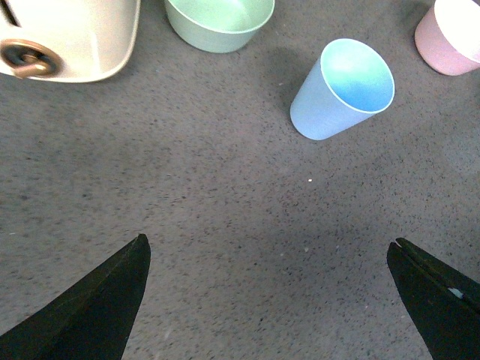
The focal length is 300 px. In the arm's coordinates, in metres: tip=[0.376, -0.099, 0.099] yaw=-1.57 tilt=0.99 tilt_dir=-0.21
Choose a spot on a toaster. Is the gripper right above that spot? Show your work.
Toaster: pixel (54, 40)
Spot straight below the gripper: (182, 289)
Error right in the picture ~ -0.117 m
Error up in the picture ~ 0.150 m
Picture right, in the arm's axes = (cos(yaw), sin(yaw)) = (cos(-1.57), sin(-1.57)) = (0.001, -1.000)
Picture up, in the arm's axes = (-sin(yaw), cos(yaw)) = (1.000, 0.001)
Move = error right * picture right + error up * picture up = -0.117 * (0.001, -1.000) + 0.150 * (1.000, 0.001) = (0.150, 0.117) m
New position = tip + move = (0.376, -0.099) + (0.150, 0.117) = (0.526, 0.018) m
Distance to move = sqrt(0.150**2 + 0.117**2) = 0.190 m
Lined up (within 0.02 m)? 0.190 >= 0.02, so no
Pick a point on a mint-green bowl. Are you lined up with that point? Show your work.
Mint-green bowl: pixel (207, 29)
Spot straight below the gripper: (182, 289)
Error right in the picture ~ -0.010 m, after correcting for the viewing angle (in raw pixels, the point is right of the landing spot)
Error up in the picture ~ 0.223 m
Picture right, in the arm's axes = (cos(yaw), sin(yaw)) = (cos(-1.57), sin(-1.57)) = (0.001, -1.000)
Picture up, in the arm's axes = (-sin(yaw), cos(yaw)) = (1.000, 0.001)
Move = error right * picture right + error up * picture up = -0.010 * (0.001, -1.000) + 0.223 * (1.000, 0.001) = (0.223, 0.010) m
New position = tip + move = (0.376, -0.099) + (0.223, 0.010) = (0.599, -0.089) m
Distance to move = sqrt(0.223**2 + 0.010**2) = 0.223 m
Lined up (within 0.02 m)? 0.223 >= 0.02, so no
